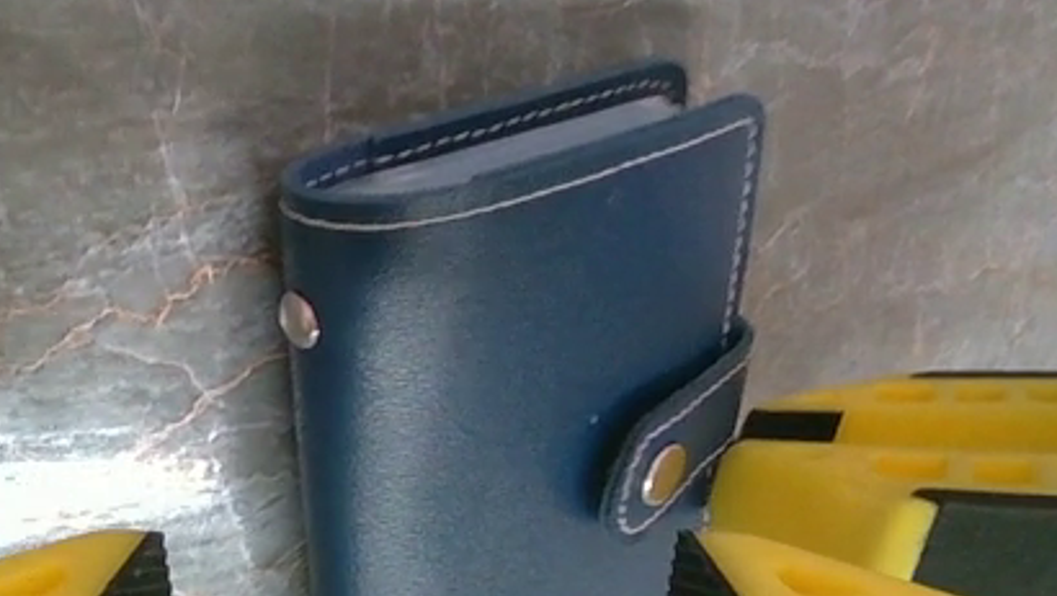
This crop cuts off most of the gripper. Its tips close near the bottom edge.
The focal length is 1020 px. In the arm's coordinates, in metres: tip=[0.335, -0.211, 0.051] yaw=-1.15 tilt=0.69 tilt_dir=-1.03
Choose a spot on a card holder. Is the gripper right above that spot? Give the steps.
Card holder: at (493, 457)
Going straight down, the gripper lands at: (208, 397)
Gap right in the picture ≈ 0.029 m
Gap up in the picture ≈ -0.012 m
Picture right, in the arm's axes = (cos(yaw), sin(yaw)) = (cos(-1.15), sin(-1.15)) = (0.408, -0.913)
Picture up, in the arm's axes = (-sin(yaw), cos(yaw)) = (0.913, 0.408)
Move = gap right × picture right + gap up × picture up = 0.029 × (0.408, -0.913) + (-0.012) × (0.913, 0.408) = (0.001, -0.031) m
New position = tip + move = (0.335, -0.211) + (0.001, -0.031) = (0.336, -0.242) m
Distance to move = √(0.001² + (-0.031)²) = 0.031 m
Lined up (within 0.02 m)? 0.031 ≥ 0.02, so no
